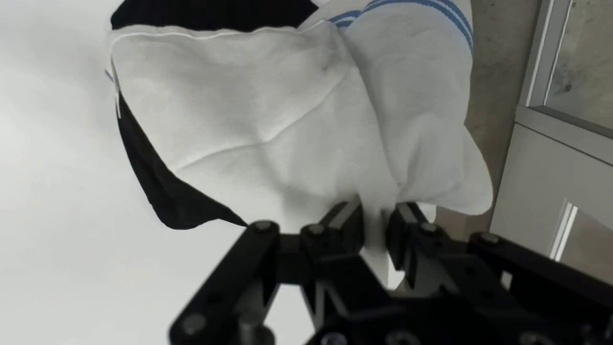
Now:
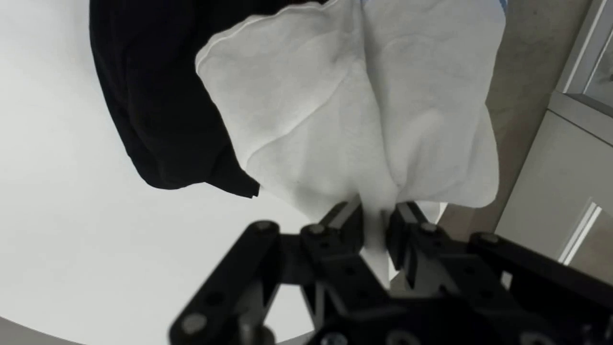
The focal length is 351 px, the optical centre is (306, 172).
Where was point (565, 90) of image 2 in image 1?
[527, 103]
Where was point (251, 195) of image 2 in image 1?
hidden
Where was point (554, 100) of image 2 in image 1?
[519, 114]
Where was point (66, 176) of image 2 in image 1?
[93, 228]
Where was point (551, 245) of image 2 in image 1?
[541, 243]
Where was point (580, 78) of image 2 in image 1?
[538, 92]
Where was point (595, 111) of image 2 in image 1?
[556, 119]
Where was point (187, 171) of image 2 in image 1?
[205, 209]
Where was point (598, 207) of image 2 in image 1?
[574, 206]
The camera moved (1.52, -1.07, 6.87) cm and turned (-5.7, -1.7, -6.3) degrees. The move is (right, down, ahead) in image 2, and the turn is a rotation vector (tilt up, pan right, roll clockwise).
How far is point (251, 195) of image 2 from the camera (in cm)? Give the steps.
Same point in image 1: hidden, so can't triangulate
Depth ≈ 48.7 cm
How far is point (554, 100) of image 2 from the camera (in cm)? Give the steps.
Same point in image 1: (519, 114)
Lens distortion: small
With the camera's turn undone = (519, 114) rotated by (5.7, 1.7, 6.3) degrees = (545, 101)
Parallax in x = 545 − 554 = -9 px, too small to triangulate
Depth ≈ 125.7 cm
